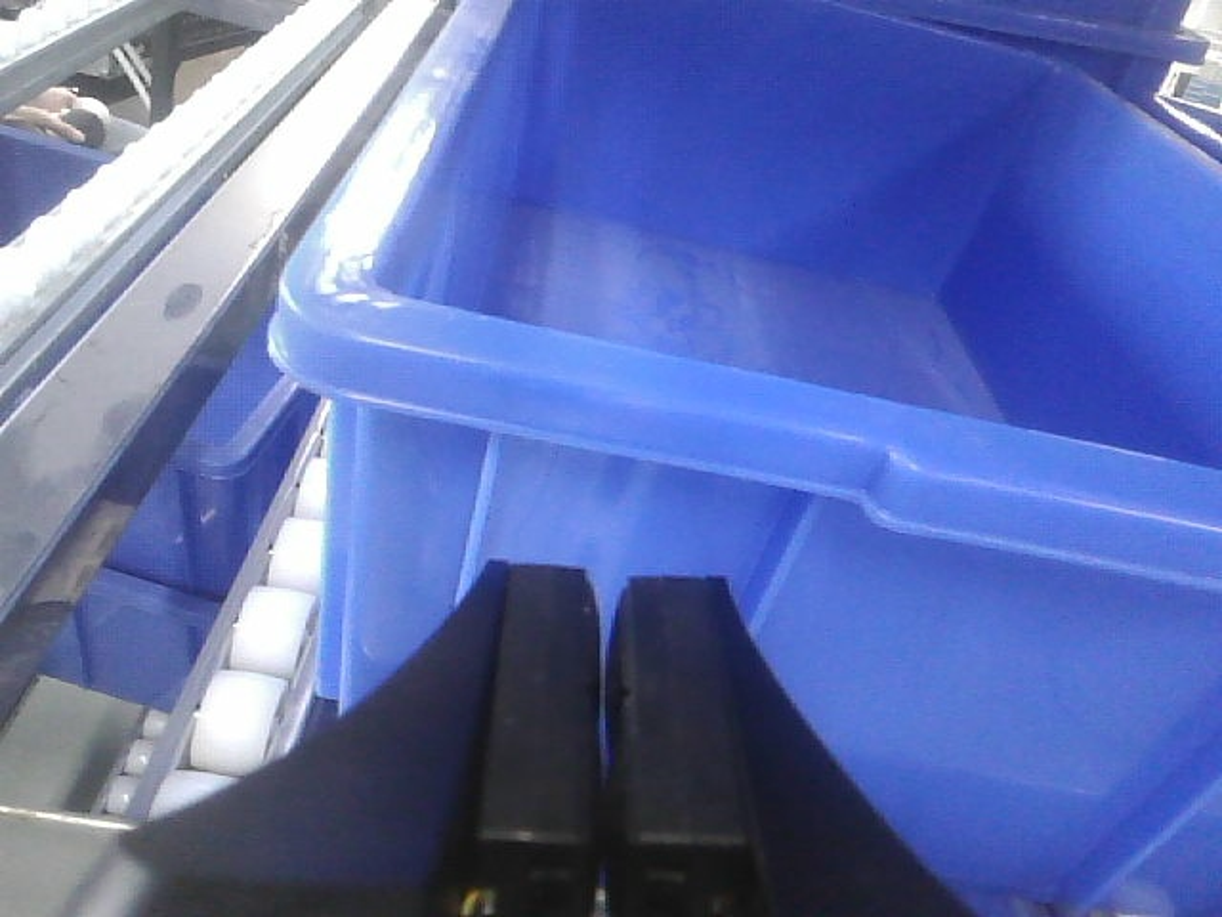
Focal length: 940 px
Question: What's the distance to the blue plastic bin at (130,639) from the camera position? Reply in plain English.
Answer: Estimated at 80.3 centimetres.

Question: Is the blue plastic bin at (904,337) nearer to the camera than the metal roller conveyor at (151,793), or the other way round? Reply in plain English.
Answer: The metal roller conveyor.

